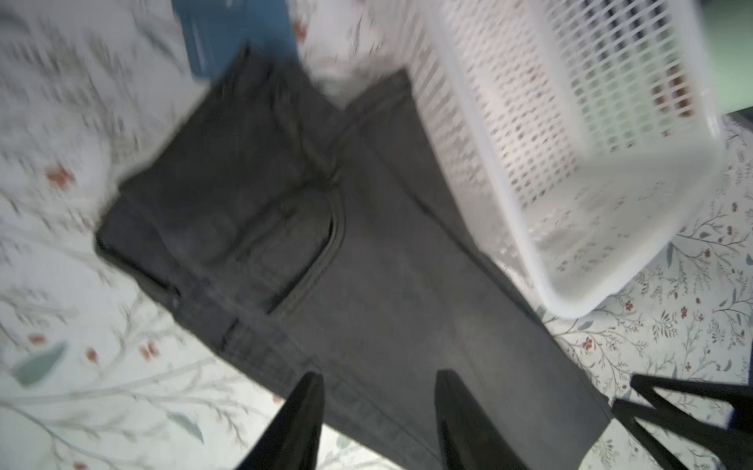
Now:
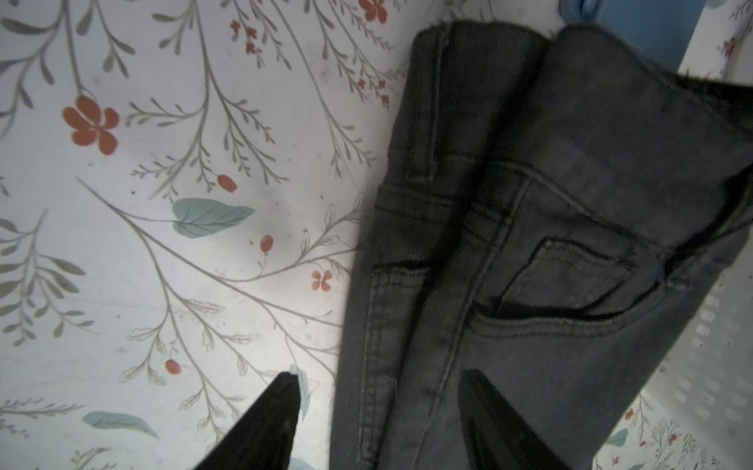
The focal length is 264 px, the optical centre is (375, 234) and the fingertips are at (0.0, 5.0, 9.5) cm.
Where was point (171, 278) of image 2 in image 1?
[42, 415]
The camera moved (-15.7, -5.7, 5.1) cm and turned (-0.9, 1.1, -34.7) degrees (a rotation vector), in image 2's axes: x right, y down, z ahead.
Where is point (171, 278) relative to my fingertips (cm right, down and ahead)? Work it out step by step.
Same point in image 1: (42, 415)
Lens distortion: small
Without the rotation = (42, 415) rotated by (0.9, -1.1, 34.7) degrees = (-14, 187)
Parallax in x = -14 − 171 = -185 px
Pixels from centre = -14 − 375 = -389 px
Depth = (focal length × move right − pixels from centre × move ahead) / parallax = (264 × (-15.7) − (-389) × 5.1) / (-185) = (-4144.8 − (-1983.9)) / (-185) = -2160.9 / (-185) = 11.7 cm
Right of the camera ≈ -9.1 cm
Down from the camera ≈ 1.8 cm
Offset = (right, down, depth) − fingertips = (-9.1, 1.8, 11.7) − (0.0, 5.0, 9.5) = (-9.1, -3.2, 2.2) cm
Is that point where the fingertips would close? no
